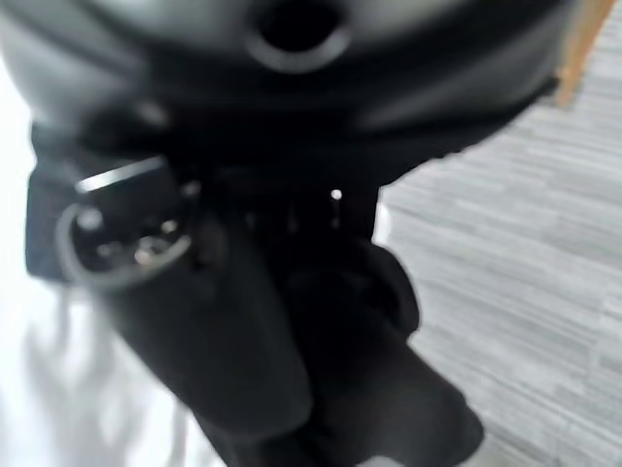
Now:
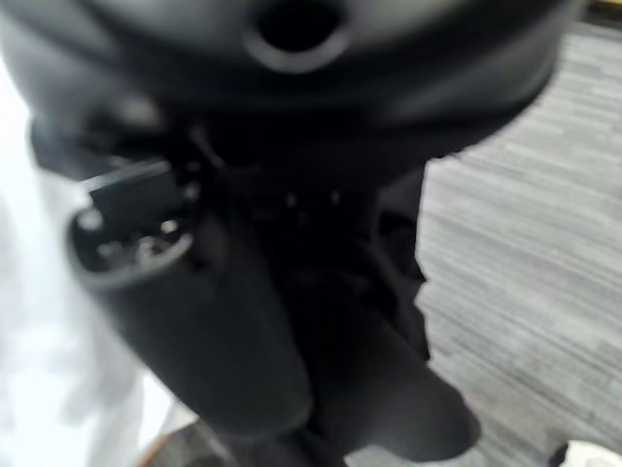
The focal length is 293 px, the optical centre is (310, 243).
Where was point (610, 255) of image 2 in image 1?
[556, 302]
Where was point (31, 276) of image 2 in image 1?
[23, 420]
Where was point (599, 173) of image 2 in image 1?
[539, 225]
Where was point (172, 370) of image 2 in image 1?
on the gripper
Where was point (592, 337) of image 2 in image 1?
[548, 382]
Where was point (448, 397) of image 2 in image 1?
on the gripper
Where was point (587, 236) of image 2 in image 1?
[534, 285]
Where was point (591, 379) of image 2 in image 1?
[552, 425]
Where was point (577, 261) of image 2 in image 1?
[528, 308]
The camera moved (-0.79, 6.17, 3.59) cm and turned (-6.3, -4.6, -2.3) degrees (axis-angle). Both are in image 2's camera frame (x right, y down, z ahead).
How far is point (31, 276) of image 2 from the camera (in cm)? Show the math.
Same point in image 1: (23, 420)
Lens distortion: small
Without the rotation = (23, 420) rotated by (6.3, 4.6, 2.3) degrees = (74, 359)
Shift in y = 359 − 276 = 83 px
Pixels from centre = 359 − 243 = 116 px
Depth = (focal length × move down − pixels from centre × move ahead) / shift = (293 × 6.17 − 116 × 3.59) / 83 = (1807.81 − 416.44) / 83 = 1391.37 / 83 = 16.8 cm
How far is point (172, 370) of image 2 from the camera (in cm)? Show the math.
Same point in image 1: it moves with the camera, so can't triangulate
Depth by eye ≈ 8.8 cm
